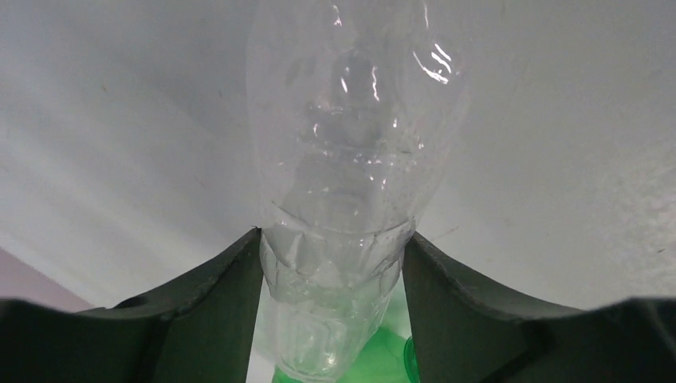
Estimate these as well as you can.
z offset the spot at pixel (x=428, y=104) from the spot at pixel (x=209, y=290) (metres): 0.050
